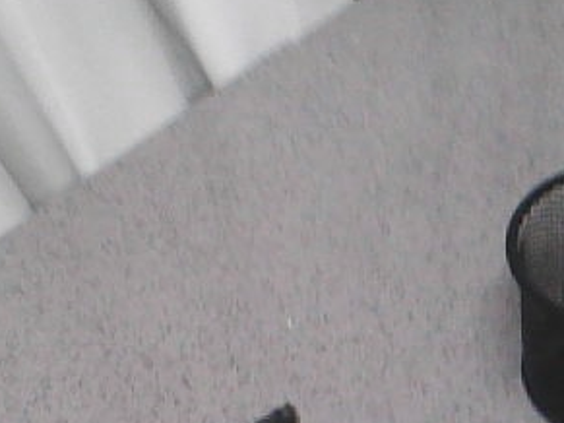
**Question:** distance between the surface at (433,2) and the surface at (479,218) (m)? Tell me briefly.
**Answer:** 0.208 m or so.

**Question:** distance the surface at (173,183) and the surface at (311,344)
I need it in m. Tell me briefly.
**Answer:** Around 0.163 m.

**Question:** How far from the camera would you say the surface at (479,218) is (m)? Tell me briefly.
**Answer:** Somewhere near 0.548 m.

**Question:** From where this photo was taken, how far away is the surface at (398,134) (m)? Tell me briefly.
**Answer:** Around 0.607 m.

